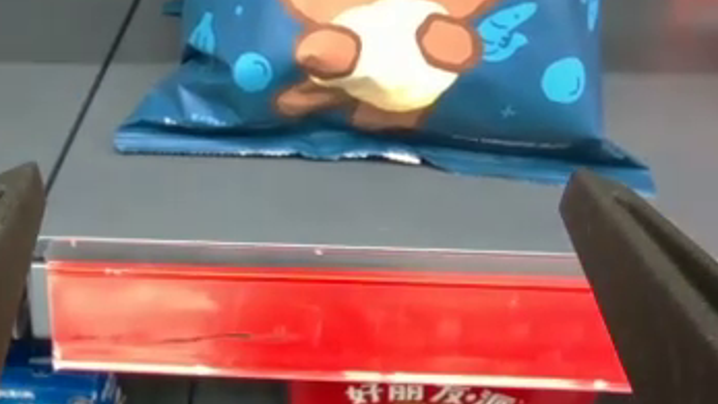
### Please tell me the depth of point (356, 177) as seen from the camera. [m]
0.277

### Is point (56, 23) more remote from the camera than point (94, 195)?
yes

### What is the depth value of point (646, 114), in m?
0.335

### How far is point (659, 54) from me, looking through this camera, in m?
0.388

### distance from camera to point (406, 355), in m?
0.255

